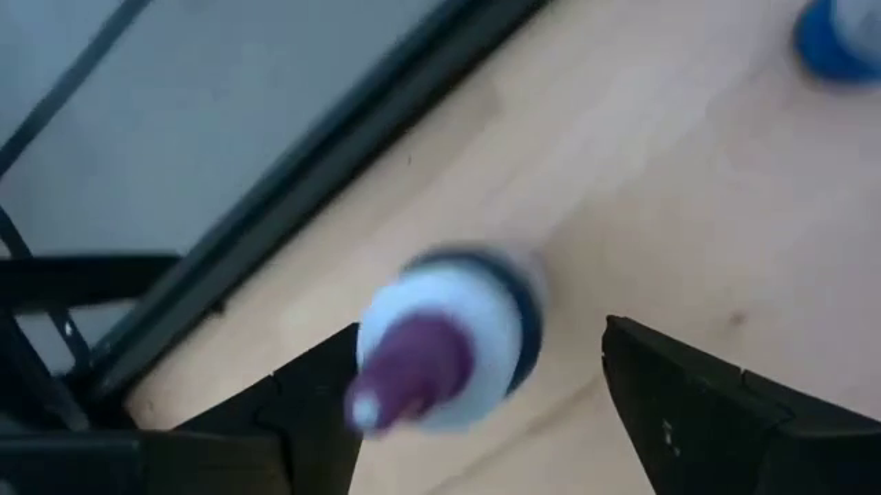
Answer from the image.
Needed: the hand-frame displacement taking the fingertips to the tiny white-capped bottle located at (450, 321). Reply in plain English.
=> To get to the tiny white-capped bottle located at (450, 321): 0.9 centimetres to the left, 2.2 centimetres up and 3.5 centimetres back.
